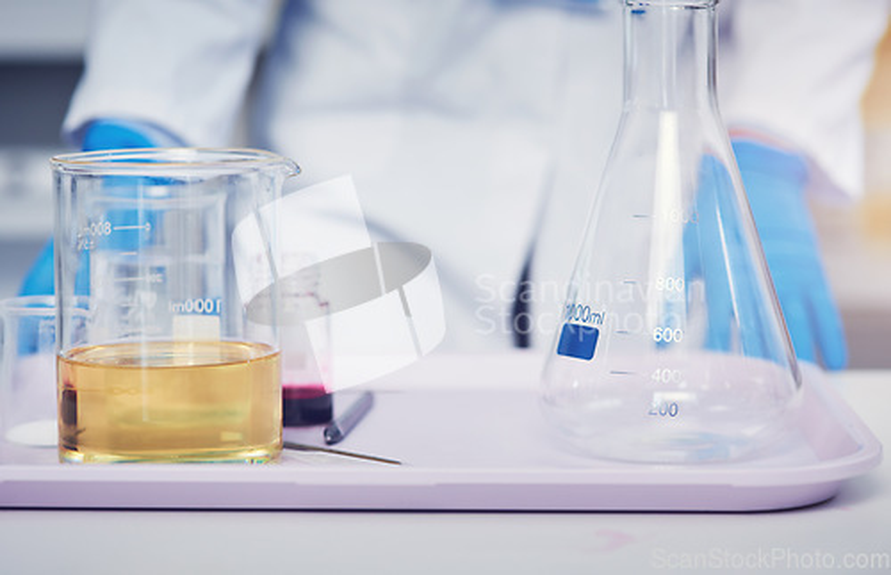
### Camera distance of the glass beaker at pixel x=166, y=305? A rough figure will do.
64 cm

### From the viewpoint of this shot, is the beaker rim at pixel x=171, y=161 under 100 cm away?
yes

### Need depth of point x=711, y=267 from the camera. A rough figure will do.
66 cm

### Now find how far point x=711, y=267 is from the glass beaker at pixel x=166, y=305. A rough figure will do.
25 cm

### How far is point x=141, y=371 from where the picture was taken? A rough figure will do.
62 cm

